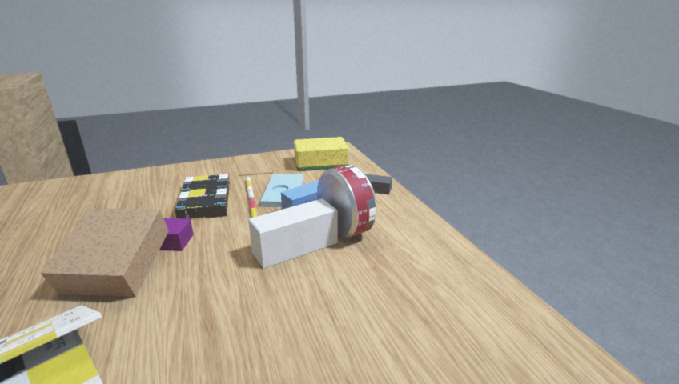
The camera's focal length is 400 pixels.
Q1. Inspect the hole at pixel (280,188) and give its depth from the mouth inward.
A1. 0.005 metres

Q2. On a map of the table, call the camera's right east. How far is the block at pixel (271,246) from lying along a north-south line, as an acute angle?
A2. 58 degrees

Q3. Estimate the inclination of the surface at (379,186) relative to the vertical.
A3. 1 degree

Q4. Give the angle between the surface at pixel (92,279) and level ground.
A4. 74 degrees

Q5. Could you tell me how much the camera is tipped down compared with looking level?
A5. 26 degrees

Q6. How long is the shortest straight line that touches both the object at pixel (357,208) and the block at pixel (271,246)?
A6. 0.005 metres

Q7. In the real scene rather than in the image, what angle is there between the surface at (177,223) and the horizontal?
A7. 0 degrees

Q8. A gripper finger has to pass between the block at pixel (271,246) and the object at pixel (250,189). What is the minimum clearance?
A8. 0.054 metres

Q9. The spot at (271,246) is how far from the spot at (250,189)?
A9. 0.189 metres

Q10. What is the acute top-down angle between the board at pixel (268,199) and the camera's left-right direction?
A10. 88 degrees

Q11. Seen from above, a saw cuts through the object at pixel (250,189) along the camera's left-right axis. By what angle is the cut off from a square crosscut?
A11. 15 degrees

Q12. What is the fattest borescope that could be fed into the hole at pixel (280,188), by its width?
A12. 0.025 metres

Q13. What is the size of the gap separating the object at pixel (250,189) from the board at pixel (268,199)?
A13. 0.008 metres

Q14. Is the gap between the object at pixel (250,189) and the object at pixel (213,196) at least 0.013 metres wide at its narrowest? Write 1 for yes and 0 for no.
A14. 1

